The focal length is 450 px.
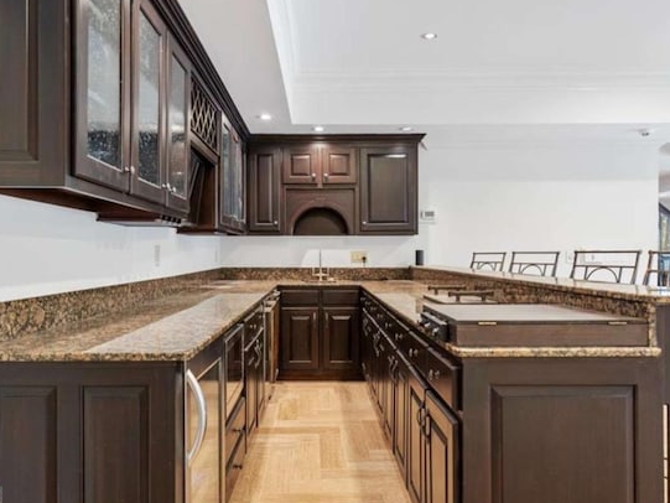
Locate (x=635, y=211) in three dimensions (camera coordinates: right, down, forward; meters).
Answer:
(3.45, -0.46, 5.27)

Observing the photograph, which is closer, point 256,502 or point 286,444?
point 256,502

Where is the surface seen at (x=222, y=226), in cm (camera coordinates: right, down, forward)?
(-86, -19, 340)

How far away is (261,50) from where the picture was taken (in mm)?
2638

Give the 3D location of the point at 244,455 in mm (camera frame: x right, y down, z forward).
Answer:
(-502, 1128, 2476)

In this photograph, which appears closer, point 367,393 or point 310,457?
point 310,457

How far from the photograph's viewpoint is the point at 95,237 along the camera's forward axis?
2036mm

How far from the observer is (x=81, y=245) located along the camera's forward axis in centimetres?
190

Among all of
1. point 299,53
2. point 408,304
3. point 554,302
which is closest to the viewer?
point 554,302

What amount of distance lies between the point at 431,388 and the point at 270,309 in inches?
81.2

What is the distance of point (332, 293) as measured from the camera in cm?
418

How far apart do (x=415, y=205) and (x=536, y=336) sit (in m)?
3.25

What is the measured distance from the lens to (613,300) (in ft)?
5.43

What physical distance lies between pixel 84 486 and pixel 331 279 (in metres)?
3.59

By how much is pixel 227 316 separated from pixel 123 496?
913 mm

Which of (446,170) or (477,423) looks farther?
(446,170)

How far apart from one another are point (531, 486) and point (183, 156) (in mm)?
2105

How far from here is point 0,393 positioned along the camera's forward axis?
124 centimetres

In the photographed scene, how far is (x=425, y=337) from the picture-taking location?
184cm

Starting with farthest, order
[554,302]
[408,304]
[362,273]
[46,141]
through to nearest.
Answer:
[362,273], [408,304], [554,302], [46,141]

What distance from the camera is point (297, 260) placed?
4.92m

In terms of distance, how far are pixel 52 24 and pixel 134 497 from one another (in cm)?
135

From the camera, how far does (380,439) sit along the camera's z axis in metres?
2.89
